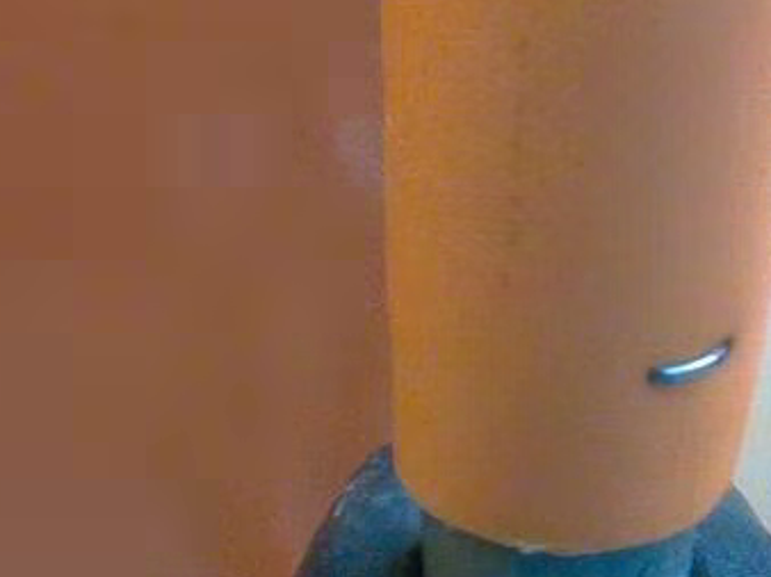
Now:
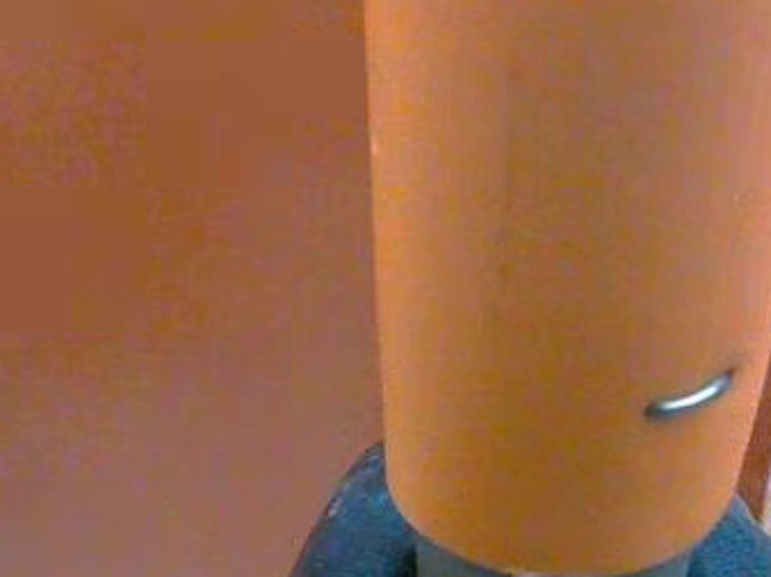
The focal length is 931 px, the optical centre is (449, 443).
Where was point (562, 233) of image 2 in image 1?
moved
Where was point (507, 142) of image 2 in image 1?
moved
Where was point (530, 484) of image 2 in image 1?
moved
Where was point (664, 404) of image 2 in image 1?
moved
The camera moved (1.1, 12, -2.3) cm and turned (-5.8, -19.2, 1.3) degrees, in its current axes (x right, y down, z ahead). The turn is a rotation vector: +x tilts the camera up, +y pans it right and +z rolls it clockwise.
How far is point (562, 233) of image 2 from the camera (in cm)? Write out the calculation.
Match in image 1: it moved, so can't triangulate
Depth ≈ 5.8 cm
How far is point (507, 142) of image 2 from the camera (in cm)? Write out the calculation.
Match in image 1: it moved, so can't triangulate
Depth ≈ 5.8 cm
